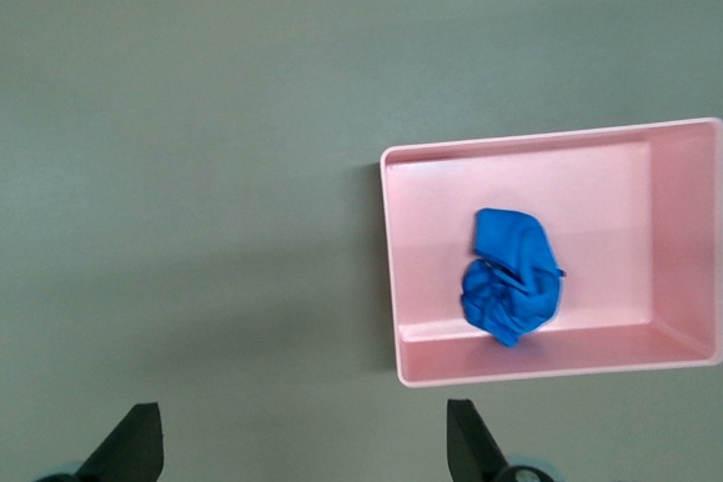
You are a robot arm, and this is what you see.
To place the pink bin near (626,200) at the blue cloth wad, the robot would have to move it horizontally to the left in the image.
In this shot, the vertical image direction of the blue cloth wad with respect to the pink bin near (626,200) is down.
